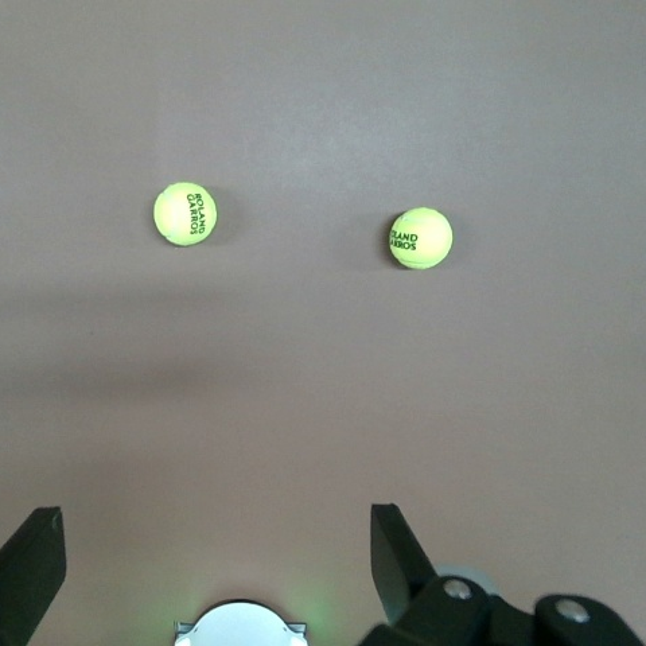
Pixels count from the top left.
Along the tool axis, the yellow-green tennis ball at 185,209 sits beyond the tool tip by 16.3 inches.
For the jaws to point directly at the yellow-green tennis ball at 185,209, the camera frame direction is up.
Lining my fingers up with the yellow-green tennis ball at 185,209 takes a sideways move of 2.3 inches left.
